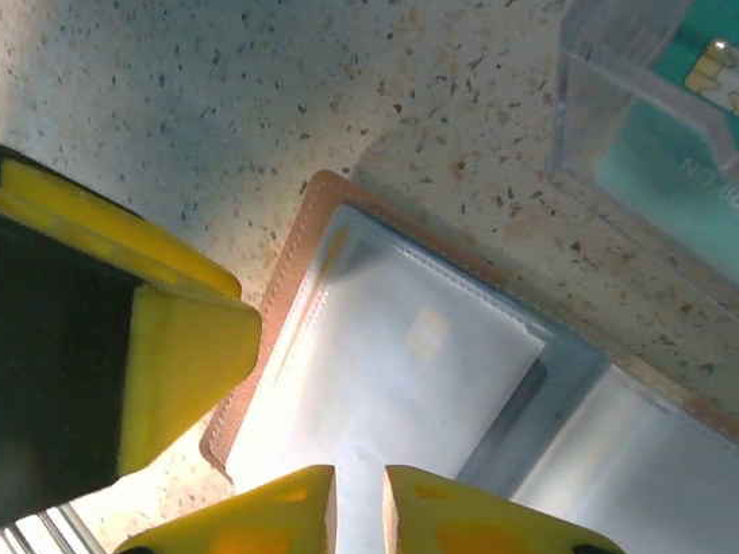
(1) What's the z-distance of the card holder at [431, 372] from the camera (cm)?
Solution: 12.3 cm
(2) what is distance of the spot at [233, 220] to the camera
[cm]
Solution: 16.9 cm
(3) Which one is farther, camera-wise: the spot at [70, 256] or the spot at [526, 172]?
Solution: The spot at [526, 172]
